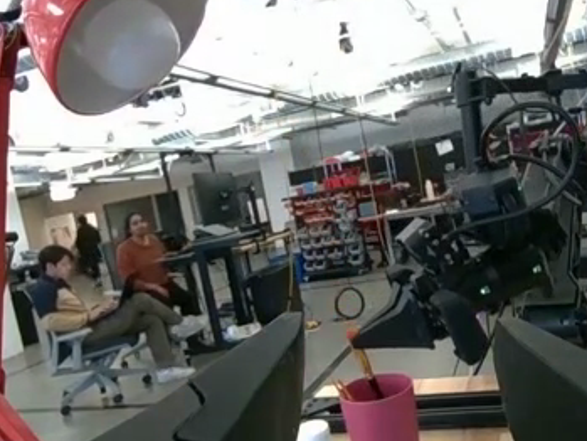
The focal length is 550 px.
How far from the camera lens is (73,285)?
390.7 centimetres

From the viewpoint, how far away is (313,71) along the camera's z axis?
5.494 metres

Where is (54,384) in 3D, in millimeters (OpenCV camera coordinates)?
(-1861, 1293, 4431)

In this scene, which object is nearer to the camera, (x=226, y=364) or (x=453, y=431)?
(x=226, y=364)

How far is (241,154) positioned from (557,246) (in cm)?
521.0

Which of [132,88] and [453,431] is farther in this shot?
[453,431]

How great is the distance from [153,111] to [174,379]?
2880mm

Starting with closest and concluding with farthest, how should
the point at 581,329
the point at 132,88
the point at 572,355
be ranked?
the point at 572,355, the point at 132,88, the point at 581,329

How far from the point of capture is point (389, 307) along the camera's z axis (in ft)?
1.759

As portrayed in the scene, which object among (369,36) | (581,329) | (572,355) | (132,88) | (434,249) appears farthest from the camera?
(369,36)

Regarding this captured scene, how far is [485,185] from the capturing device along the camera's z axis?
19.49 inches

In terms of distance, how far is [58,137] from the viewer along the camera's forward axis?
5.633 metres

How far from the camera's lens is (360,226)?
546.3 centimetres

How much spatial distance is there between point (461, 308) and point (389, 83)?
17.143ft

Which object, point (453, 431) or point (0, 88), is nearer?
point (0, 88)

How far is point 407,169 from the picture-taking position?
5.396 m

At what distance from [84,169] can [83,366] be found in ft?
8.215

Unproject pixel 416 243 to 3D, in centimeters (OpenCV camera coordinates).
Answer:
(11.6, 2.1, 50.3)

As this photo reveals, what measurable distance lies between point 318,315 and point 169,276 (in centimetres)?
132.4

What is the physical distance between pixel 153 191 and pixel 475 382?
514.5 centimetres

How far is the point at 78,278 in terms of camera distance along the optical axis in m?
3.965

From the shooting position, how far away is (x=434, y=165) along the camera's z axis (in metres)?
5.343

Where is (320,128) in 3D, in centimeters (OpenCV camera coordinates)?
(28.8, -92.0, 554.6)
